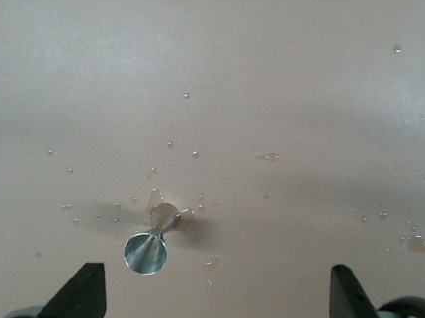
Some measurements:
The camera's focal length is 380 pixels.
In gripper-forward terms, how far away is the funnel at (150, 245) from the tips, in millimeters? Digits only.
256
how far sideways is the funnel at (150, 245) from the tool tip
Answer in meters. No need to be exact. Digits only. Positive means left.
0.09
